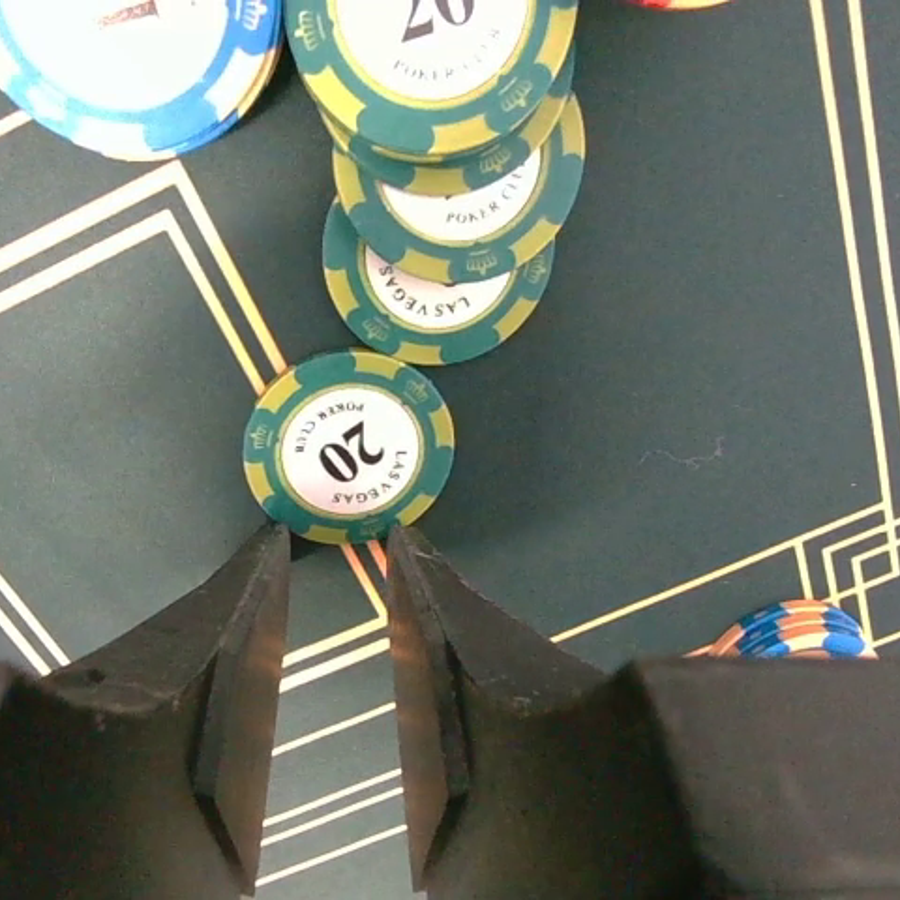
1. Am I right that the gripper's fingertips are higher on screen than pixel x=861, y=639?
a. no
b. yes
b. yes
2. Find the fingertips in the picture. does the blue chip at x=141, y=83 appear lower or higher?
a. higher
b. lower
a. higher
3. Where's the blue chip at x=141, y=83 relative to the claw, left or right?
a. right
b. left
b. left
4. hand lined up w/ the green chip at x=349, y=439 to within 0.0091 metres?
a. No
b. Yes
a. No
